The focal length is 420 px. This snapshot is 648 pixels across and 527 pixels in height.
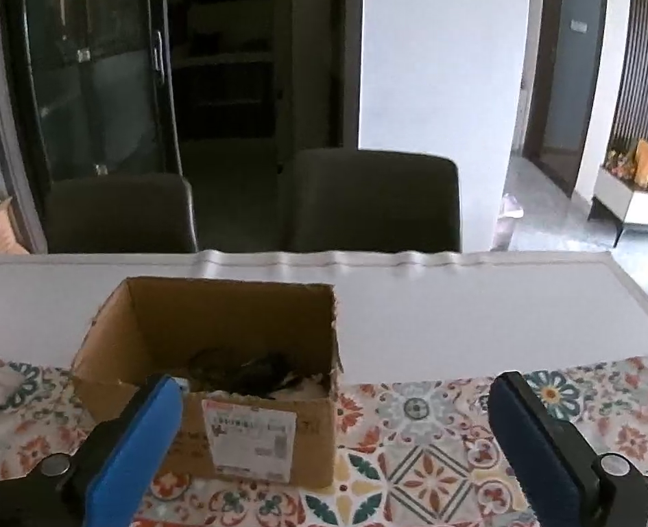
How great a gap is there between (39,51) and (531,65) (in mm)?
3611

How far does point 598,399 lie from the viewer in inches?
18.00

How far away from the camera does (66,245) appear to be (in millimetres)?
795

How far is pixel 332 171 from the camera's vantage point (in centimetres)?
88.7

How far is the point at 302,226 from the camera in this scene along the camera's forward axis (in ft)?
3.000

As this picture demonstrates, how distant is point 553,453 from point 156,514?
413 millimetres

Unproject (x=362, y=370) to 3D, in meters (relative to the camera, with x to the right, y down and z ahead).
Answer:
(0.049, 0.136, 0.528)

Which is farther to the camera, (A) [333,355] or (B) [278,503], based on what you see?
(B) [278,503]

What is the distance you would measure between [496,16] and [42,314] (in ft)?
5.141

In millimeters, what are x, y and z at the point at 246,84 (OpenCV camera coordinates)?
(-615, -1409, 3084)

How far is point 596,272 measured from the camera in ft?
2.288

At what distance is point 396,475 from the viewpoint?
40.0 cm

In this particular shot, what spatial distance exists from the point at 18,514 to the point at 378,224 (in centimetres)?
87.3

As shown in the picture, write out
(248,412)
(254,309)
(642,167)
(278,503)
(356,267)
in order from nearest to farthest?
1. (248,412)
2. (278,503)
3. (254,309)
4. (356,267)
5. (642,167)

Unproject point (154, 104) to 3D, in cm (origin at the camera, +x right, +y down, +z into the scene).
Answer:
(-66.8, -62.1, 148.5)

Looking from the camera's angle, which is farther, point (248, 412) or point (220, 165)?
point (220, 165)

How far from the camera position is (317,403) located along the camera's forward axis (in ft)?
0.991

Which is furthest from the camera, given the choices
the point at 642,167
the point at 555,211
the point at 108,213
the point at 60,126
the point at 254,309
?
the point at 555,211

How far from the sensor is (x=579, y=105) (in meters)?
2.831

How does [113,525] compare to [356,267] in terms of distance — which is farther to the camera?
[356,267]

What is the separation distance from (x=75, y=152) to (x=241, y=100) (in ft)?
5.965

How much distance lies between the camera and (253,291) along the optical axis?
0.427 meters

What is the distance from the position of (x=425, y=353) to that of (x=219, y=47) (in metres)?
3.160
